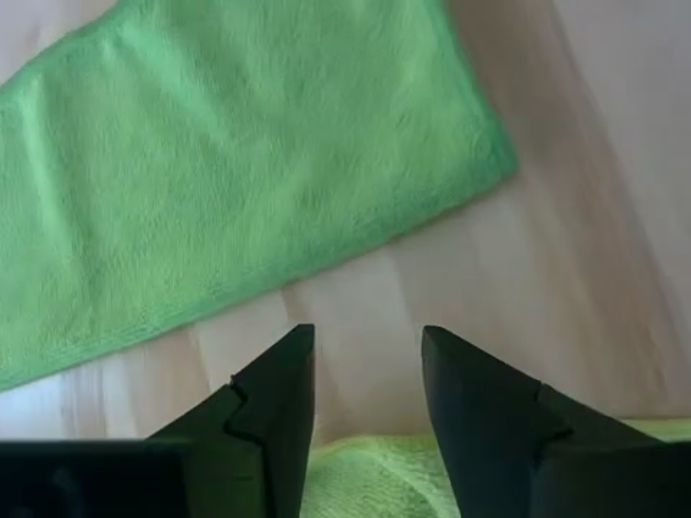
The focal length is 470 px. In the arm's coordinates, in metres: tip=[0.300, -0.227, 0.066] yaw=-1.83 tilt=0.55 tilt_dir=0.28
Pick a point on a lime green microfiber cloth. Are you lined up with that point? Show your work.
Lime green microfiber cloth: at (375, 475)
Going straight down, the gripper lands at: (406, 335)
Offset right in the image ~ -0.008 m
Offset up in the image ~ -0.043 m
Image right, in the arm's axes = (cos(yaw), sin(yaw)) = (cos(-1.83), sin(-1.83)) = (-0.256, -0.967)
Image up, in the arm's axes = (-sin(yaw), cos(yaw)) = (0.967, -0.256)
Move = offset right * image right + offset up * image up = -0.008 * (-0.256, -0.967) + (-0.043) * (0.967, -0.256) = (-0.040, 0.019) m
Target = tip + move = (0.300, -0.227) + (-0.040, 0.019) = (0.260, -0.208) m
Distance to move = sqrt((-0.040)**2 + 0.019**2) = 0.044 m
Lined up (within 0.02 m)? 0.044 >= 0.02, so no
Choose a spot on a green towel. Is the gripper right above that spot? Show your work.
Green towel: at (228, 137)
Going straight down, the gripper lands at: (406, 335)
Offset right in the image ~ -0.072 m
Offset up in the image ~ 0.082 m
Image right, in the arm's axes = (cos(yaw), sin(yaw)) = (cos(-1.83), sin(-1.83)) = (-0.256, -0.967)
Image up, in the arm's axes = (-sin(yaw), cos(yaw)) = (0.967, -0.256)
Move = offset right * image right + offset up * image up = -0.072 * (-0.256, -0.967) + 0.082 * (0.967, -0.256) = (0.098, 0.049) m
Target = tip + move = (0.300, -0.227) + (0.098, 0.049) = (0.398, -0.178) m
Distance to move = sqrt(0.098**2 + 0.049**2) = 0.110 m
Lined up (within 0.02 m)? 0.110 >= 0.02, so no
